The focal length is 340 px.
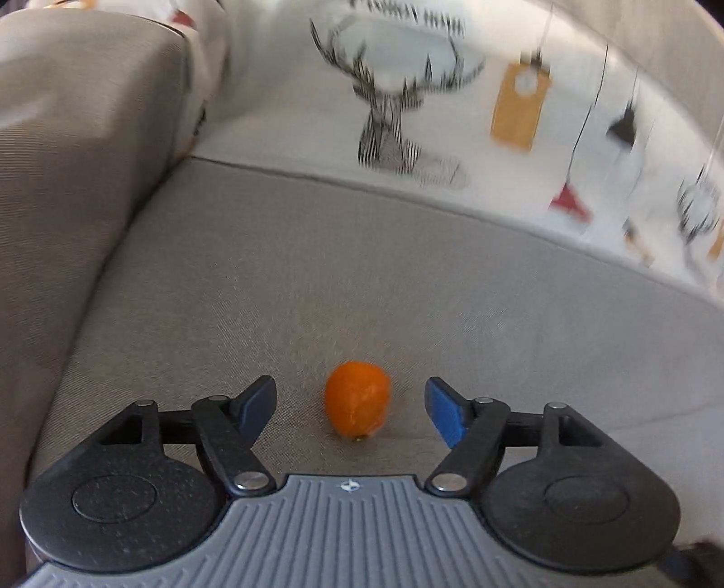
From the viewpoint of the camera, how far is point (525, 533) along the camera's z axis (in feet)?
0.137

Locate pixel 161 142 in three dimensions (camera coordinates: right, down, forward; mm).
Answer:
(-133, -111, 188)

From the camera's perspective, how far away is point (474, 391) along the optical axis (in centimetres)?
20.4

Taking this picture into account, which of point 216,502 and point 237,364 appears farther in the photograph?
point 237,364

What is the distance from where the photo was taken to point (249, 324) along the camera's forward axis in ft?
0.635

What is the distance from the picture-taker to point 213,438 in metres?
0.074

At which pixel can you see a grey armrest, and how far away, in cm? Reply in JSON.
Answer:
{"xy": [77, 181], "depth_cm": 11.3}

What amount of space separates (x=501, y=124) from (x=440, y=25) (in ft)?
0.444

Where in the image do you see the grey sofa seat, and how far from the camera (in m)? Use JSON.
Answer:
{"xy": [362, 281], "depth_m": 0.230}

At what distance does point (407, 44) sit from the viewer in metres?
0.276

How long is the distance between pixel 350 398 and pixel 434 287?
0.116 meters

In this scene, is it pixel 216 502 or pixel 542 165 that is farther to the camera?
pixel 542 165

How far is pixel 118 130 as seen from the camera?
0.413 ft

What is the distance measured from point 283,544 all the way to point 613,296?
1.257 ft

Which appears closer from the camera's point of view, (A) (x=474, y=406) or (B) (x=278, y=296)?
(A) (x=474, y=406)

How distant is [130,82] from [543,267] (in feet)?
1.141

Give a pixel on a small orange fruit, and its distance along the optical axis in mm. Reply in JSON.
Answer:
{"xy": [358, 405], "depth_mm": 157}

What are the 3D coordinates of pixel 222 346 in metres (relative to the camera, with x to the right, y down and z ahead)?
(-0.074, 0.025, 0.182)

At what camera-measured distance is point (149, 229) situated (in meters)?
0.204

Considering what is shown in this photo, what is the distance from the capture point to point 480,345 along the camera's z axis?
0.223m
